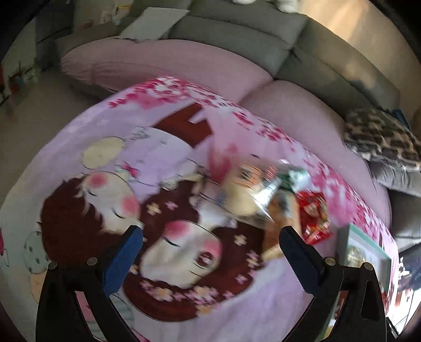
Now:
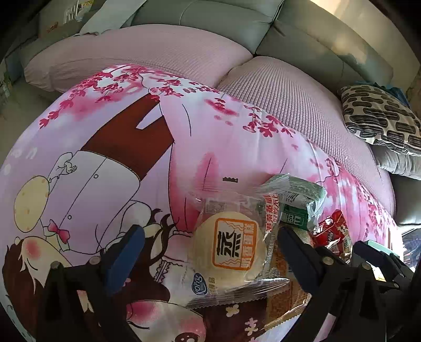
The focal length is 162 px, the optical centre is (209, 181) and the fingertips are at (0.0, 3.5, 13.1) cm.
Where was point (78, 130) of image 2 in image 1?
[144, 115]
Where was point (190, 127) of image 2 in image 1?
[222, 127]
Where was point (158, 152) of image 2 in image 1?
[202, 137]
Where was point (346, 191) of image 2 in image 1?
[334, 188]
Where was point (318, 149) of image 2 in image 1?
[312, 155]
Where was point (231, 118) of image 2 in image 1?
[249, 126]
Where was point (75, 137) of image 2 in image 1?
[143, 119]
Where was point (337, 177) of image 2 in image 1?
[326, 176]
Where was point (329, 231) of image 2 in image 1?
[309, 198]
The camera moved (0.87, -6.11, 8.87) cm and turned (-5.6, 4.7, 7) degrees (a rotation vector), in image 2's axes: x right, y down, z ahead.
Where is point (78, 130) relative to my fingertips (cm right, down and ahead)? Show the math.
Match in image 1: (144, 115)
Lens distortion: too large to triangulate
Estimated depth ≈ 13.0 cm
Right of the camera ≈ -14.8 cm
Down from the camera ≈ -5.7 cm
From the fingertips = (right, down, depth) - fingertips = (-14.8, -5.7, 13.0) - (0.0, 3.5, 13.1) = (-14.8, -9.2, -0.1) cm
Is that point where the fingertips would close? no
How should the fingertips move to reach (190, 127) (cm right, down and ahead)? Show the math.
Match in image 1: (222, 127)
Lens distortion: small
With the camera's turn undone = (222, 127) rotated by (5.6, -4.7, -7) degrees = (201, 108)
Shift in y = 108 - 127 = -19 px
Pixels from centre = 108 - 181 = -73 px
Depth = (focal length × move down - pixels from centre × move ahead) / shift = (162 × (-6.11) - (-73) × 8.87) / (-19) = (-989.82 - (-647.51)) / (-19) = -342.31 / (-19) = 18.0 cm
Right of the camera ≈ -2.2 cm
Down from the camera ≈ -6.2 cm
From the fingertips = (right, down, depth) - fingertips = (-2.2, -6.2, 18.0) - (0.0, 3.5, 13.1) = (-2.2, -9.7, 4.9) cm
Is that point where the fingertips would close? no
